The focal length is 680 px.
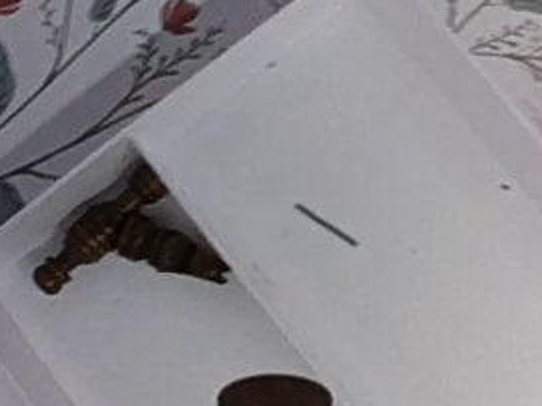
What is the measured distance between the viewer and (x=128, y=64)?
24.9 centimetres

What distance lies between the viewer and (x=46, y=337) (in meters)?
0.24

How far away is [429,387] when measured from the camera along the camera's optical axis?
0.764 feet

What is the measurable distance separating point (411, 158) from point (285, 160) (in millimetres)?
45

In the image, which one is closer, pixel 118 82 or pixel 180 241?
pixel 180 241

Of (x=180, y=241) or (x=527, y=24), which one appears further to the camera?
(x=527, y=24)

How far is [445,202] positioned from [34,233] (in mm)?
145

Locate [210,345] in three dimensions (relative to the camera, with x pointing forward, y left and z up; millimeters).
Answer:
(235, 21, -50)

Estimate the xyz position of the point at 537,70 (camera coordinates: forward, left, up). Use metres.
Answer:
(0.247, -0.104, 0.050)

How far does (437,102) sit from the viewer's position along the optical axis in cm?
24.4

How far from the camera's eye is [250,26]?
0.822 feet

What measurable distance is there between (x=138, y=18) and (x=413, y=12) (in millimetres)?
104

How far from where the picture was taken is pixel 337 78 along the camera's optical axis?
245 mm

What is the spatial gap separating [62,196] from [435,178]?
0.426 feet

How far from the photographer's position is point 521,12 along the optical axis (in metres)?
0.25

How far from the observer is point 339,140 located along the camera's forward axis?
0.797 feet

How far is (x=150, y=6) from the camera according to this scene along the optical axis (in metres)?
0.25

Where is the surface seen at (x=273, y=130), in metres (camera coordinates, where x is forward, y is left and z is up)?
(0.243, -0.001, 0.026)

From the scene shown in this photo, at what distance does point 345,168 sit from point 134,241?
7.9 centimetres
